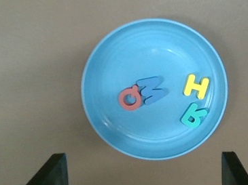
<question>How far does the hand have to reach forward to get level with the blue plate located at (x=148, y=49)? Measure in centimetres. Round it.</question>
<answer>21</answer>
